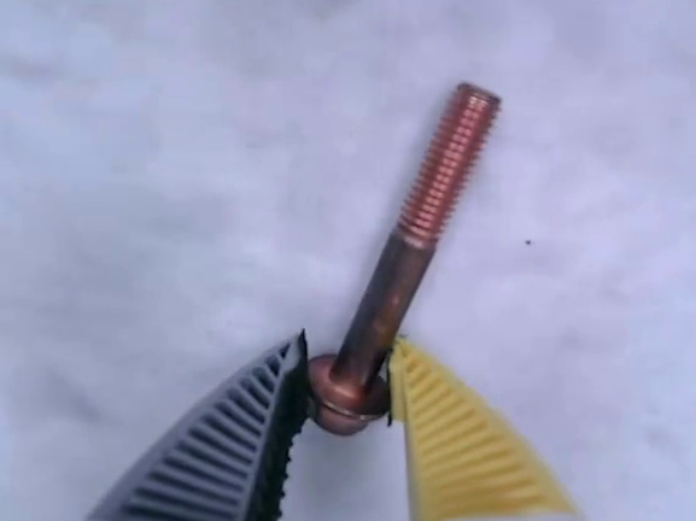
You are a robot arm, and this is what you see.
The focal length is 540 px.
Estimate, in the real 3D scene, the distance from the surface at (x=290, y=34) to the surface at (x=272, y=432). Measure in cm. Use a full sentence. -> The actual distance between the surface at (x=290, y=34) and the surface at (x=272, y=432) is close to 7.1 centimeters.
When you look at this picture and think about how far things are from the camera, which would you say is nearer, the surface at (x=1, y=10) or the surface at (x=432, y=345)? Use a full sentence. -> Comparing the surface at (x=1, y=10) and the surface at (x=432, y=345), the smaller distance from the camera belongs to the surface at (x=1, y=10).
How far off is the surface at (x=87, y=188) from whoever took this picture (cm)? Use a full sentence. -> From the lens, the surface at (x=87, y=188) is about 11.4 centimeters away.
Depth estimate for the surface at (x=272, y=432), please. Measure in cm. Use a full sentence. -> The camera is separated from the surface at (x=272, y=432) by 9.4 centimeters.
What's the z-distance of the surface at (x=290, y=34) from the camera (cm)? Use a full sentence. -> The surface at (x=290, y=34) has a depth from the camera of 10.0 centimeters.
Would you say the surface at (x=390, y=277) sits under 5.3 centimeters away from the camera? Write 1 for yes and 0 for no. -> 0
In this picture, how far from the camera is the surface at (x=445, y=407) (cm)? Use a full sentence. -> Seen from the camera, the surface at (x=445, y=407) lies at a depth of 10.0 centimeters.
